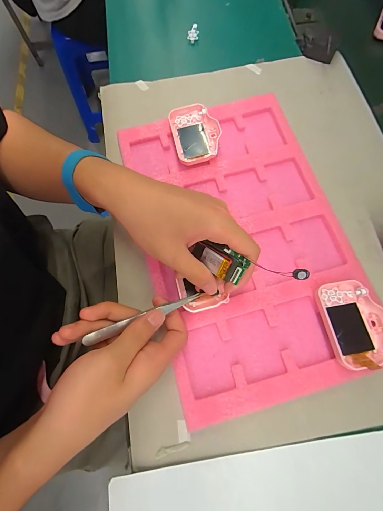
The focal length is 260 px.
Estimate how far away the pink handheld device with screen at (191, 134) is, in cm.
34.4
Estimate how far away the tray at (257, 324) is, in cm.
30.8
